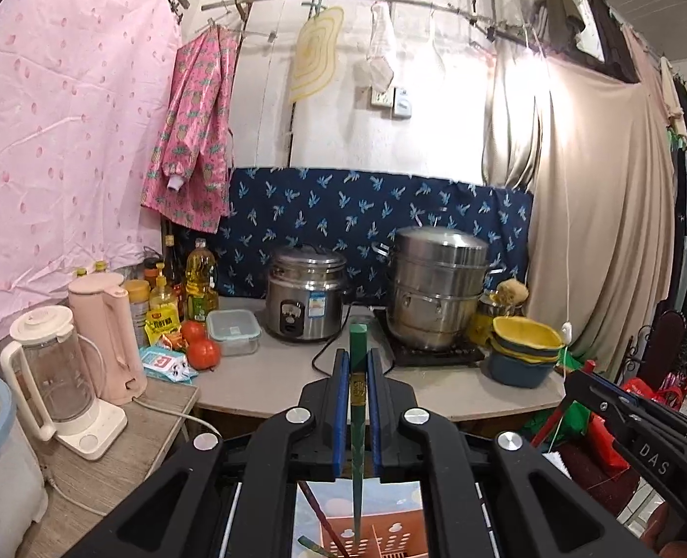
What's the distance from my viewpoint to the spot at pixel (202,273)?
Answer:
86.3 cm
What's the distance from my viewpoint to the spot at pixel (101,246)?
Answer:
67.7 cm
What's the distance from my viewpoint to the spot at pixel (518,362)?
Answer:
67.7 cm
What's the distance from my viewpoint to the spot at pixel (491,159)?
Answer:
108.7 cm
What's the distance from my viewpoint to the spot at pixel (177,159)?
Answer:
77.7 cm
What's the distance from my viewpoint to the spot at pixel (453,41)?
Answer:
98.1 cm
